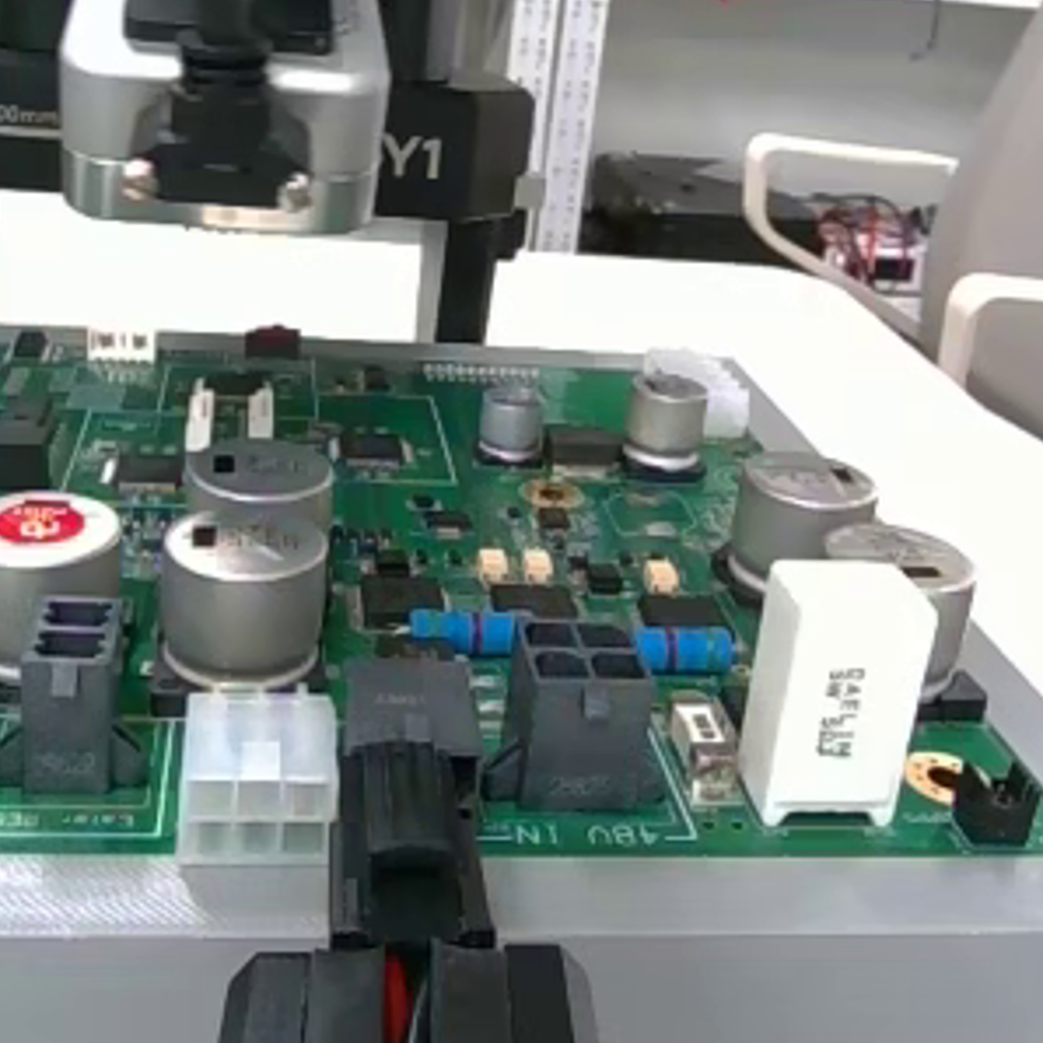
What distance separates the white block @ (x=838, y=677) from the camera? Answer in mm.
Roughly 147 mm
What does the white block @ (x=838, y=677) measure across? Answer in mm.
Roughly 17 mm
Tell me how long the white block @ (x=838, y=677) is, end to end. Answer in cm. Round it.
Roughly 3 cm
